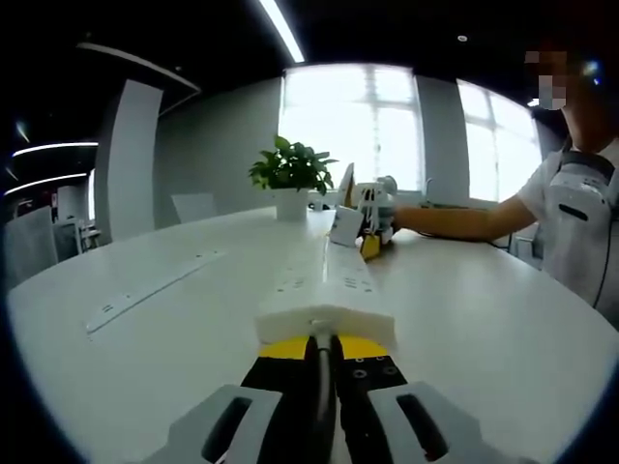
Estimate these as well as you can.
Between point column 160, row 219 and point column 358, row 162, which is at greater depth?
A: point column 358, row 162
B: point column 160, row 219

B

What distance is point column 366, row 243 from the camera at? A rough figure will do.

0.3 m

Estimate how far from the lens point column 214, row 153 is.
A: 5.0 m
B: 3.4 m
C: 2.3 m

C

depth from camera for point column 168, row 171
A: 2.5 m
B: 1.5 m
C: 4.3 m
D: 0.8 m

A

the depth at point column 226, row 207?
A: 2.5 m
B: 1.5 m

A

